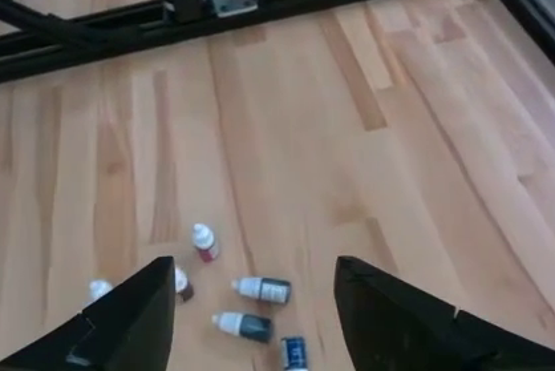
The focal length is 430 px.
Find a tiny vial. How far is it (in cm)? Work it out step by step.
Location: (247, 326)
Edge pixels: (212, 317), (270, 332)
Apparent size = sqrt((270 - 212)**2 + (332 - 317)**2) = 60 px
True size ~ 4.8 cm
Distance = focal length * true size / apparent size = 430 * 4.8 / 60 = 34.4 cm
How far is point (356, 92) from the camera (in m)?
0.465
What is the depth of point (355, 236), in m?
0.380
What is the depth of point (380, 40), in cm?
50.0
